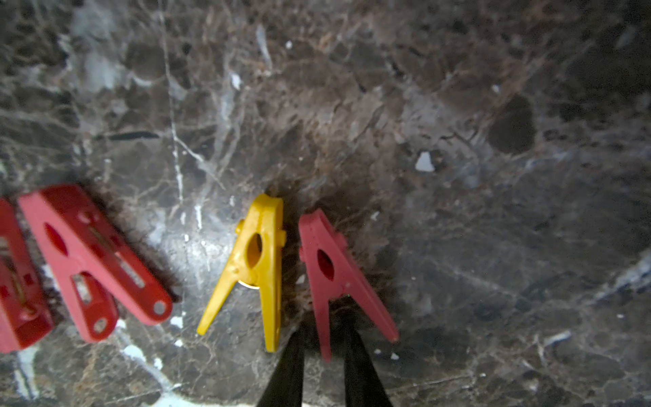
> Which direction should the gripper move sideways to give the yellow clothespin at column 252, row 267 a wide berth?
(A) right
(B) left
A
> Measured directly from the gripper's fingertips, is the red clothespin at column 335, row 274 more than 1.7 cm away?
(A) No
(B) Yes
B
